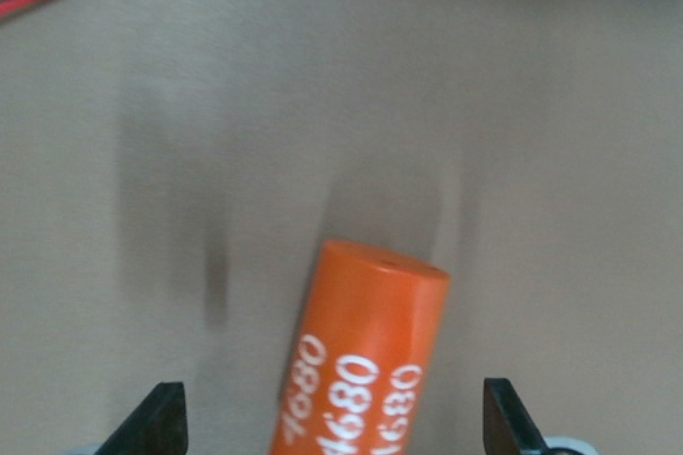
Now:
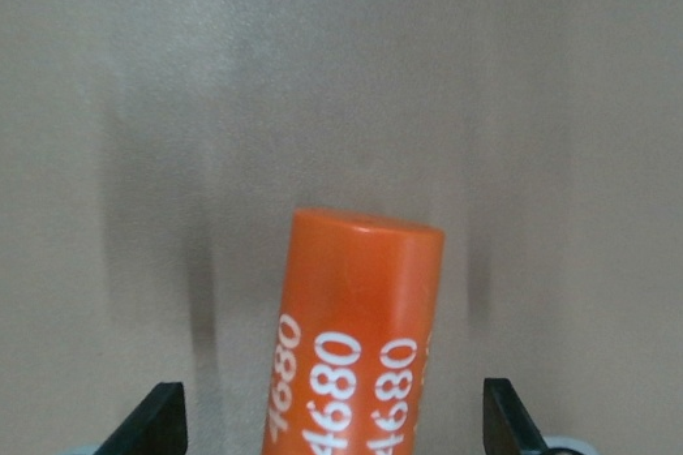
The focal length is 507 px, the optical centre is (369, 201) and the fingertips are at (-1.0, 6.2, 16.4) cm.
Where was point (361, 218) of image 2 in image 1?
[382, 258]
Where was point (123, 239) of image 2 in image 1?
[138, 236]
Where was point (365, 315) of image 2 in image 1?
[382, 343]
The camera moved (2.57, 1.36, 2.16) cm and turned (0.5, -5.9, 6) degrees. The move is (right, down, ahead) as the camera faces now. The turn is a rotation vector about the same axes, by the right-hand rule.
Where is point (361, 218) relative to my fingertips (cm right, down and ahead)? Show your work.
Match in image 1: (382, 258)
Lens distortion: small
With the camera's turn undone = (382, 258) rotated by (-0.5, 5.9, -6) degrees = (441, 259)
Shift in x = 441 - 361 = 80 px
Pixels from centre = 441 - 369 = 72 px
Depth = (focal length · move right - pixels from centre · move ahead) / shift = (507 · 2.57 - 72 · 2.16) / 80 = (1302.99 - 155.52) / 80 = 1147.47 / 80 = 14.3 cm
Right of the camera = (x - centre x) · depth / focal length = (361 - 369) · 14.3 / 507 = -0.2 cm
Down from the camera = (y - centre y) · depth / focal length = (218 - 201) · 14.3 / 507 = 0.5 cm
Offset = (right, down, depth) - fingertips = (-0.2, 0.5, 14.3) - (-1.0, 6.2, 16.4) = (0.8, -5.7, -2.1) cm
Between the fingers? no
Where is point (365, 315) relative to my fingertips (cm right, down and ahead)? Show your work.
Match in image 1: (382, 343)
Lens distortion: small
With the camera's turn undone = (382, 343) rotated by (-0.5, 5.9, -6) degrees = (450, 344)
Shift in x = 450 - 365 = 85 px
Pixels from centre = 450 - 369 = 81 px
Depth = (focal length · move right - pixels from centre · move ahead) / shift = (507 · 2.57 - 81 · 2.16) / 85 = (1302.99 - 174.96) / 85 = 1128.03 / 85 = 13.3 cm
Right of the camera = (x - centre x) · depth / focal length = (365 - 369) · 13.3 / 507 = -0.1 cm
Down from the camera = (y - centre y) · depth / focal length = (315 - 201) · 13.3 / 507 = 3.0 cm
Offset = (right, down, depth) - fingertips = (-0.1, 3.0, 13.3) - (-1.0, 6.2, 16.4) = (0.9, -3.2, -3.1) cm
Between the fingers? no
